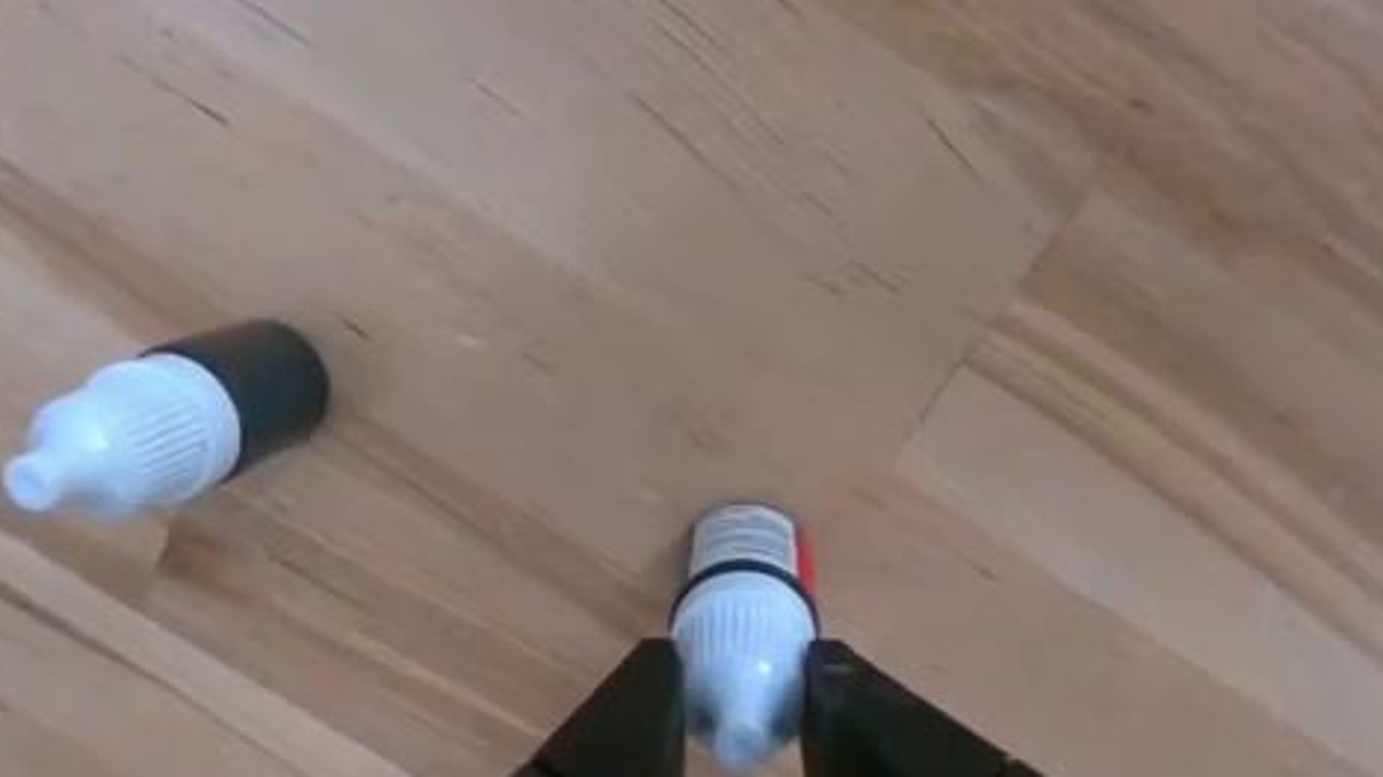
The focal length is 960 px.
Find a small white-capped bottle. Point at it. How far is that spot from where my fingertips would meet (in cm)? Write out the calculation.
Where the fingertips would meet: at (747, 677), depth ~ 10.9 cm
Small white-capped bottle: at (743, 627), depth ~ 10.5 cm
Forward = object depth - fingertip depth = 10.5 - 10.9 = -0.4 cm
Right of the fingertips ~ -0.1 cm
Down from the fingertips ~ -0.6 cm
Total distance = sqrt(forward**2 + right**2 + down**2) = sqrt((-0.4)**2 + (-0.1)**2 + (-0.6)**2) = 0.7 cm
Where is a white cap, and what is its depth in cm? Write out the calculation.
Pixel: (131, 441)
Opposite edges: (3, 470), (234, 409)
Span in the image = sqrt((234 - 3)**2 + (470 - 409)**2) = 239 px
Physical span ~ 2.5 cm
Depth = focal length * physical span / span in the image = 960 * 2.5 / 239 = 10.0 cm
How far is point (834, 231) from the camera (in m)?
0.122
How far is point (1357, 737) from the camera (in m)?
0.133
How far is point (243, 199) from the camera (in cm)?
13.2
